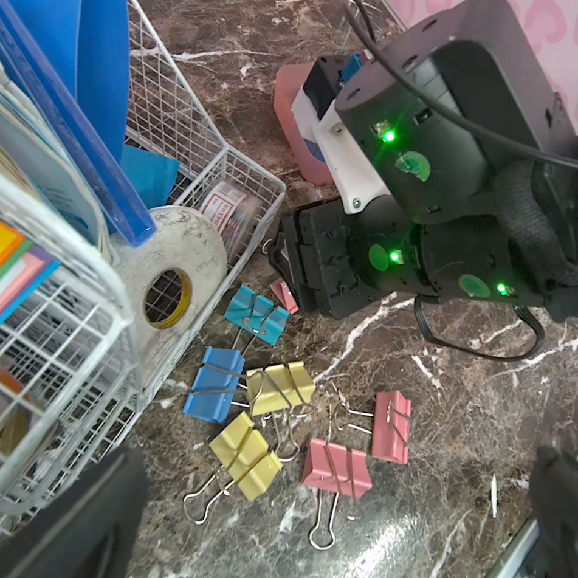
Report the depth value at the tape roll. I need it in cm. Roughly is fine. 30
The pink clip at (336, 464): how long? I need it in cm. Roughly is fine. 5
